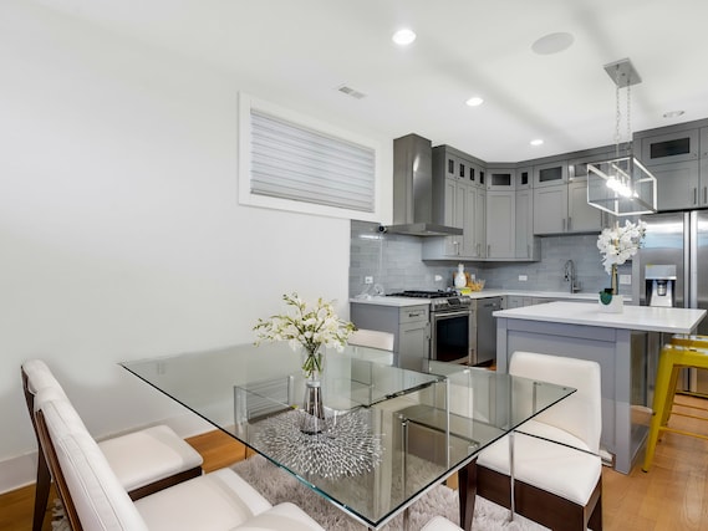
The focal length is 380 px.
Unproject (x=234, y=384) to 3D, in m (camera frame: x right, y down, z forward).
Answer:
(-0.57, 0.57, 1.81)

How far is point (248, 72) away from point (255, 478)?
2.79 metres

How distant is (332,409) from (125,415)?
1775 mm

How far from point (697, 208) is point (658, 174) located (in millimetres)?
504

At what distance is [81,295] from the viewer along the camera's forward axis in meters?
2.28

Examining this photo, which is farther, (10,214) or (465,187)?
(465,187)

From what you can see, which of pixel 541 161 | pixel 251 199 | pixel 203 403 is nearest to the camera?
pixel 203 403

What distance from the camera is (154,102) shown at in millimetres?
2570

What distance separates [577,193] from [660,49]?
2.46m

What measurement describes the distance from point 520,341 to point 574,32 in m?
2.00

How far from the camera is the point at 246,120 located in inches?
120

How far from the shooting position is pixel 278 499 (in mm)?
1961

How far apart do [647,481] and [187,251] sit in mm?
3212

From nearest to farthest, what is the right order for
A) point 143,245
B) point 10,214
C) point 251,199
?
point 10,214 → point 143,245 → point 251,199

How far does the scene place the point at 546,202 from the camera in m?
5.04

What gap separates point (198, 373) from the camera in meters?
1.95

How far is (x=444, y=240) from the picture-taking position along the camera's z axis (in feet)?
15.4

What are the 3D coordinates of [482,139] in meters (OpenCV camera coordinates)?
(1.47, -1.44, 4.39)

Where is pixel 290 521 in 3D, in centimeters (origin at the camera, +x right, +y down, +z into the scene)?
(-19, 75, 111)

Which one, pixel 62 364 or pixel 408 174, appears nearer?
pixel 62 364

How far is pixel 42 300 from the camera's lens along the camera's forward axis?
216 cm

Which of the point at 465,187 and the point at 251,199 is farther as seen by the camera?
the point at 465,187

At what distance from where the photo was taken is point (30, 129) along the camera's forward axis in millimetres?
2108
